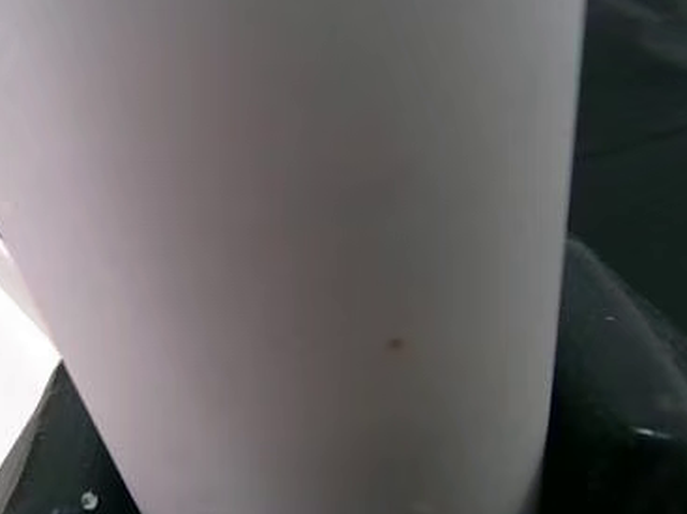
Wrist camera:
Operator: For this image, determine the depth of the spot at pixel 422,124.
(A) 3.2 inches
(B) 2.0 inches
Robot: B
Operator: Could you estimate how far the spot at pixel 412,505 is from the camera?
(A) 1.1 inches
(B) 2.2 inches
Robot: B
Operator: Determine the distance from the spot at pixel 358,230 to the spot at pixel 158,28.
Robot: 0.8 inches
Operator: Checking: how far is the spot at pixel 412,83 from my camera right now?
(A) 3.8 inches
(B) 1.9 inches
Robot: B
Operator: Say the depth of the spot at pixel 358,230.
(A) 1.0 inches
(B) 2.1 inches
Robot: B
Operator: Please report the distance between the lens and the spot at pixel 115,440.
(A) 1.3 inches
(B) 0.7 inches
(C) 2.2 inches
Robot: C
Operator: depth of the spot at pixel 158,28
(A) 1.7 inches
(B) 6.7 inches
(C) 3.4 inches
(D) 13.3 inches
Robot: A
